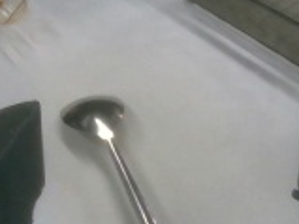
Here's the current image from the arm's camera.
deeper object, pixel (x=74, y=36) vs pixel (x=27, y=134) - Pixel (x=74, y=36)
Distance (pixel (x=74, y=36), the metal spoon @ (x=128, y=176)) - 14 centimeters
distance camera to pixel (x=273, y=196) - 21 centimeters
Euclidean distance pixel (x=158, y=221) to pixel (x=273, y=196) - 6 centimeters
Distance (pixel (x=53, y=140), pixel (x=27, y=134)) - 16 centimeters
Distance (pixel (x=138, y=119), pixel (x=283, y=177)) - 9 centimeters
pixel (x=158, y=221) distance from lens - 20 centimeters
